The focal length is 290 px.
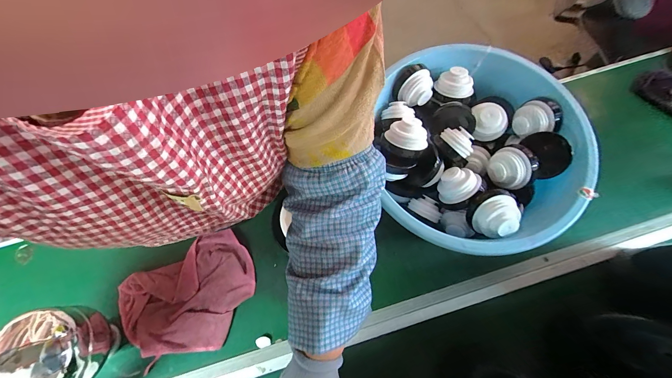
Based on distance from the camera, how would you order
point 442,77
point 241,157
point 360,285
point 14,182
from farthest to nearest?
point 442,77 → point 360,285 → point 241,157 → point 14,182

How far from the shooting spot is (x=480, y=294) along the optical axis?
53.0 cm

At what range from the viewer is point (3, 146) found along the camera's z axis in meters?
0.165

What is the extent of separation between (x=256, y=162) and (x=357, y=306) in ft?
0.669

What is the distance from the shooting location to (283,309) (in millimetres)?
519

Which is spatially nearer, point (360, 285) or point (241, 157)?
point (241, 157)

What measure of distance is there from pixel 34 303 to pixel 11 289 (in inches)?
2.00

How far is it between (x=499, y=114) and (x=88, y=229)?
599mm

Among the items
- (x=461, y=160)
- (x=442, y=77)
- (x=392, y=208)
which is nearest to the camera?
(x=392, y=208)

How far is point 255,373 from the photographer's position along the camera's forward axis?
48.6 centimetres

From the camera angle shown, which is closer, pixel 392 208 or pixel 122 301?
pixel 392 208

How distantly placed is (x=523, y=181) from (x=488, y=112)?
5.45 inches

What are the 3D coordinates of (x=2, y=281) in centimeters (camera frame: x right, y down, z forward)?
(-63.1, 17.5, 54.5)

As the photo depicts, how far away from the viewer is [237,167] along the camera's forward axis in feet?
0.878

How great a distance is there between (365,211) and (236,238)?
0.325m

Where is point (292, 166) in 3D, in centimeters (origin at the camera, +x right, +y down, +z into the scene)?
(-4.8, -2.5, 31.9)

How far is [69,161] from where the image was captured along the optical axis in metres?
0.194

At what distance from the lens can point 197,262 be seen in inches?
21.33

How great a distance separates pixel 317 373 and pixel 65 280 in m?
0.599

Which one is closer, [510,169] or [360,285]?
[360,285]

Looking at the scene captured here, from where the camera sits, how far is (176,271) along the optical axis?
53.3 cm

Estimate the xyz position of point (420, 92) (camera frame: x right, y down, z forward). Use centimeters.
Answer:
(15.2, -17.3, 51.7)

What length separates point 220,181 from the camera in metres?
0.257
